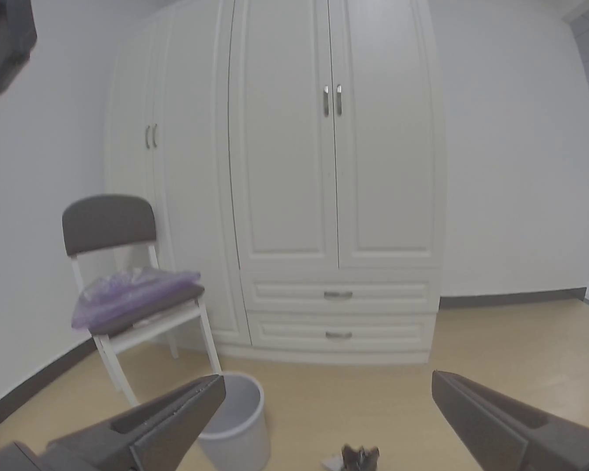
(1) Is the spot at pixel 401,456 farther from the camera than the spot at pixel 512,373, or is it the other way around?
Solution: spot at pixel 512,373
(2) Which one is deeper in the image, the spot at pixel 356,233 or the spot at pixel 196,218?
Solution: spot at pixel 196,218
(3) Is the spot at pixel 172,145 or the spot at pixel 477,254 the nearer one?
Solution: spot at pixel 172,145
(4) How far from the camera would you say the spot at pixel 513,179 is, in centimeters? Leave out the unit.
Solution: 103.2
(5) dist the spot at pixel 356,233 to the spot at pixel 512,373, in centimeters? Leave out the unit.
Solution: 91.4
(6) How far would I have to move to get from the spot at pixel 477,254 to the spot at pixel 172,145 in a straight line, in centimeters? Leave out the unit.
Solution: 175.9
